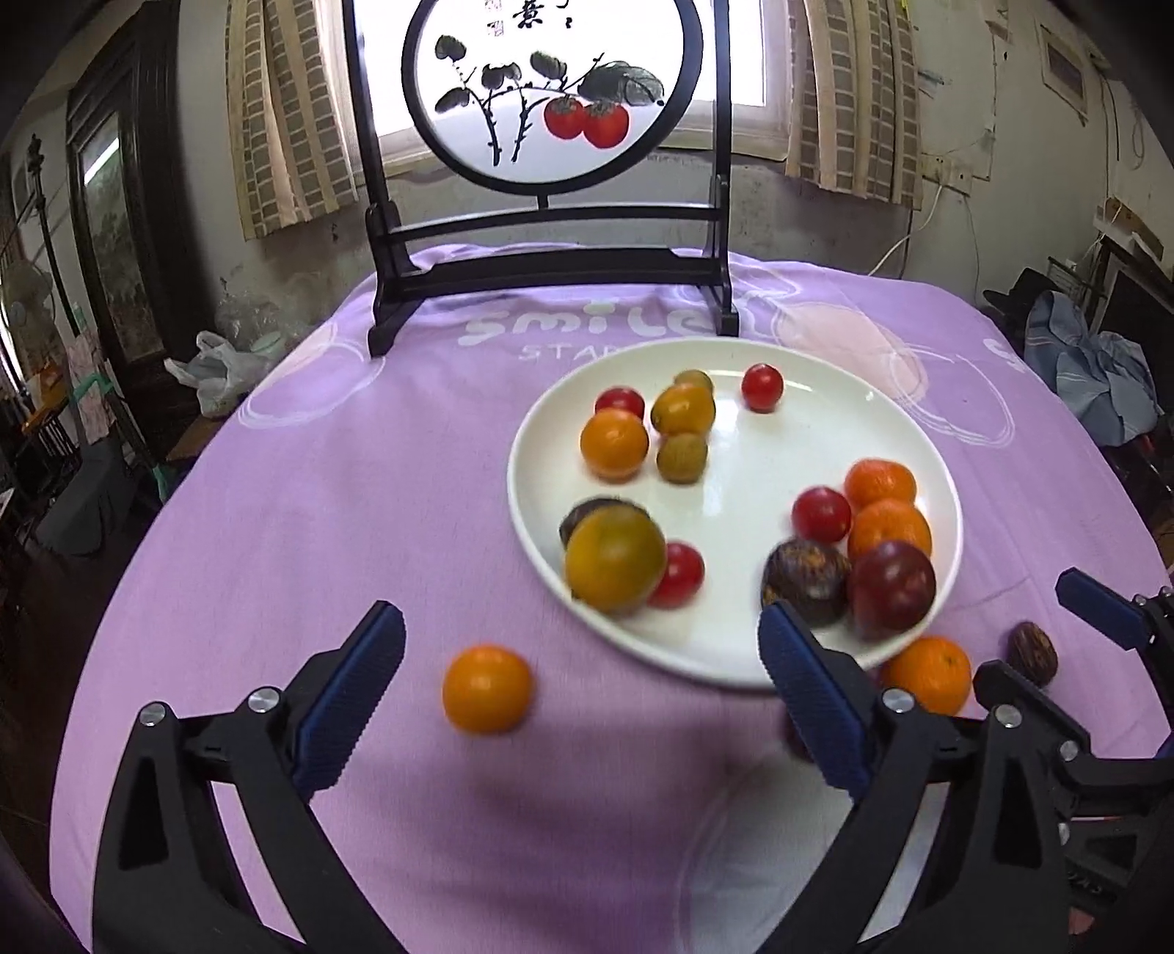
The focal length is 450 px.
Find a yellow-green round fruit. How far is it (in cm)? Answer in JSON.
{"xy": [617, 558], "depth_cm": 16.0}
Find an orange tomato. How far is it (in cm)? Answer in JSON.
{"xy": [613, 442], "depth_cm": 23.8}
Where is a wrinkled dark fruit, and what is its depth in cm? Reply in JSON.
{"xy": [805, 574], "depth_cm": 17.1}
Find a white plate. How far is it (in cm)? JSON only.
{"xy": [829, 419], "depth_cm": 27.8}
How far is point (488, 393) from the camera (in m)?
0.324
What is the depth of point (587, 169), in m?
0.330
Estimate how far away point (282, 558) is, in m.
0.226
